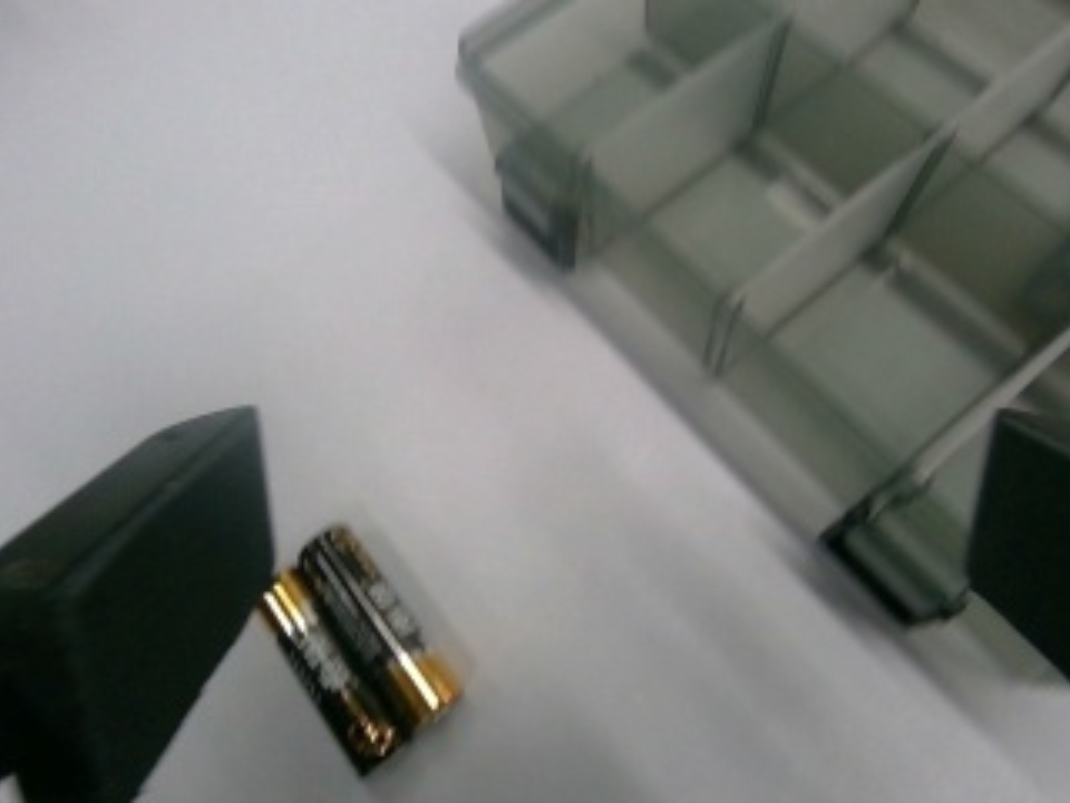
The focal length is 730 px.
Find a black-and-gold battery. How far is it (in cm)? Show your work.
Pixel: (372, 623)
Opposite edges: (313, 544), (439, 717)
Size in the image = sqrt((439 - 313)**2 + (717 - 544)**2) = 214 px
Real size ~ 4.8 cm
Distance = focal length * real size / size in the image = 730 * 4.8 / 214 = 16.4 cm
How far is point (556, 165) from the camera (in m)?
0.168
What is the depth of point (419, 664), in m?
0.158
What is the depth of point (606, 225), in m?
0.172
